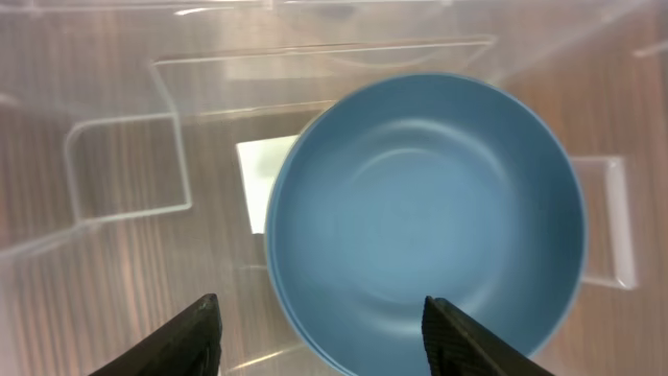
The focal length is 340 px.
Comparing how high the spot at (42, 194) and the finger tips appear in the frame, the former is higher.
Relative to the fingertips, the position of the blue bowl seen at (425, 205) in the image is higher.
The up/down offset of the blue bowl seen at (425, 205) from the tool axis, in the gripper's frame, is 5.4 cm down.
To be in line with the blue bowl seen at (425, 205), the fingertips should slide 7.4 cm to the right.
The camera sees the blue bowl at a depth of 26.9 cm.
